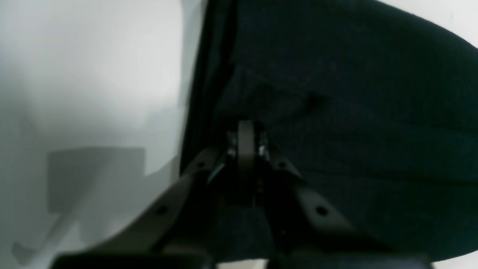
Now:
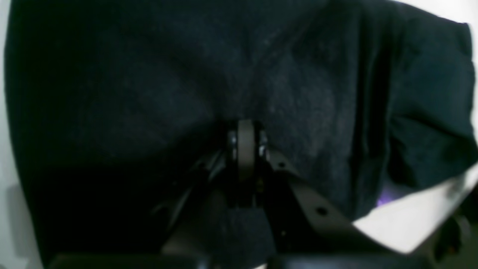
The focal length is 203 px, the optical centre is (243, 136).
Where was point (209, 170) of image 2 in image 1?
on the gripper
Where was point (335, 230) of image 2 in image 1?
on the gripper
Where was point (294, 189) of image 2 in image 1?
on the gripper
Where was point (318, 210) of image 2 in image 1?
on the gripper
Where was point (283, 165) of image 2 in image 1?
on the gripper
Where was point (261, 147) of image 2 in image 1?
on the gripper
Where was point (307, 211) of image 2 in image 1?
on the gripper
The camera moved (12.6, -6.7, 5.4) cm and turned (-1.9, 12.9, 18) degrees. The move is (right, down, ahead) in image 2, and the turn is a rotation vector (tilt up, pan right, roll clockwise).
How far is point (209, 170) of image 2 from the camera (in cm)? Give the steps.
Match in image 1: it moves with the camera, so can't triangulate
Depth ≈ 8.4 cm
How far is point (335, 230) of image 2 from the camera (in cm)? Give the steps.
Match in image 1: it moves with the camera, so can't triangulate
Depth ≈ 5.5 cm
